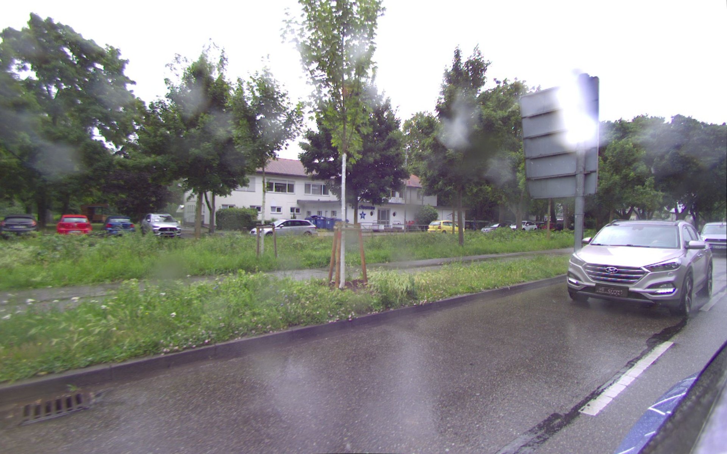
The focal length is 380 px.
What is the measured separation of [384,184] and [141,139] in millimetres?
12550

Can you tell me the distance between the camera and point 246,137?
1181 cm

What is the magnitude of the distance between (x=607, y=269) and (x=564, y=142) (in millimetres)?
9705

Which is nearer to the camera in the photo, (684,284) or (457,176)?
(684,284)

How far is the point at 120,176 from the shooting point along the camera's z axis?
30031 mm

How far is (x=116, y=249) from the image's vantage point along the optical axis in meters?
10.2

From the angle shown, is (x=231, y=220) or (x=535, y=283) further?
(x=231, y=220)

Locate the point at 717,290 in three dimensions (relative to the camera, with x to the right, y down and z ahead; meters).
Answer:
(8.32, 1.51, 8.73)

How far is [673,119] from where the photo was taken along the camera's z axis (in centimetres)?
4336

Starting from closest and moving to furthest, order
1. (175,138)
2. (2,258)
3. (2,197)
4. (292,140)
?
(2,258), (292,140), (175,138), (2,197)

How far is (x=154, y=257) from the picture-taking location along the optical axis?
388 inches

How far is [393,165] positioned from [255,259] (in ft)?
53.1

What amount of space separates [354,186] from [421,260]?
1058 cm

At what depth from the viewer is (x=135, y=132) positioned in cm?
1657

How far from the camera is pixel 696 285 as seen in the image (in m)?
6.62

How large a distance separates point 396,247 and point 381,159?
8.79 metres

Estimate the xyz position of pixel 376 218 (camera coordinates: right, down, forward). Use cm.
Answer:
(200, -39, 4107)

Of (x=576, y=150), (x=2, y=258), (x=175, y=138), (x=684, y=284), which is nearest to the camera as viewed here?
(x=684, y=284)

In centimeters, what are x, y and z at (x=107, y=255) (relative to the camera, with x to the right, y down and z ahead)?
(-662, 84, 992)

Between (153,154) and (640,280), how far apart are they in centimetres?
1691

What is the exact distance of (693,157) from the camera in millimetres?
38385

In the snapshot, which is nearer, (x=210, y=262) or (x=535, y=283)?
(x=535, y=283)

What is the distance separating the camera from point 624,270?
21.6 ft
